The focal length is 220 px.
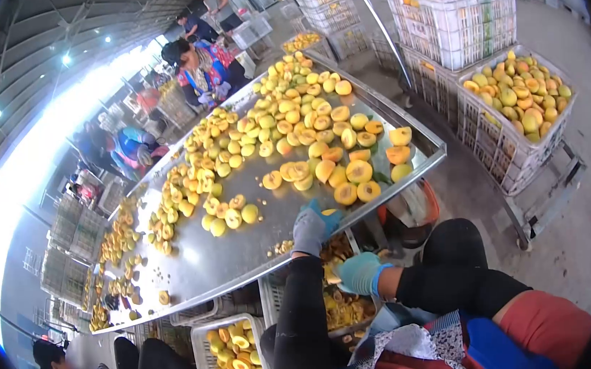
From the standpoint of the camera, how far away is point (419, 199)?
0.672m

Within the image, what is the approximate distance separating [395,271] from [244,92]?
1.263 meters

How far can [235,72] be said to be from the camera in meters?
1.415

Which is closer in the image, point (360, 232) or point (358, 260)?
point (358, 260)

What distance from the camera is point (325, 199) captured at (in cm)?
59.3

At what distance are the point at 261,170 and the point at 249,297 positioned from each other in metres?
0.633

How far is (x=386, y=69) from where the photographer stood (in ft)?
4.357

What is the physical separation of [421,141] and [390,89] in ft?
2.829

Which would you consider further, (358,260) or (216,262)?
(216,262)

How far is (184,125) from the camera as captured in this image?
9.743 ft

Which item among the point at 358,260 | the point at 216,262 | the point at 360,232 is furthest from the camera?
the point at 360,232

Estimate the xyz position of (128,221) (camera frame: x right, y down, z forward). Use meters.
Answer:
(-1.152, 0.267, 1.202)

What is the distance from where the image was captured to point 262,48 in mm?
2917

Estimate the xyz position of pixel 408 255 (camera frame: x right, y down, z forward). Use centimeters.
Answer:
(43.4, 27.5, 74.2)

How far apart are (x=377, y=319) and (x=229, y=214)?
0.514 m

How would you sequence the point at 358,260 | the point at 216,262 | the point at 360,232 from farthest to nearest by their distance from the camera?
the point at 360,232 → the point at 216,262 → the point at 358,260

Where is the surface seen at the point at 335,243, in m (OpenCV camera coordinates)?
(0.157, 0.229, 0.834)

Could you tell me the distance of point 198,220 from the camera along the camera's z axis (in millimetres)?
824

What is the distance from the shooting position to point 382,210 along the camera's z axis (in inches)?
28.20

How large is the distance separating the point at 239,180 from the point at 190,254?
0.349 meters

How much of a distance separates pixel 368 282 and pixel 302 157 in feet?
1.681

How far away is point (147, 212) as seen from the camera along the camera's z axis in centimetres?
119.5
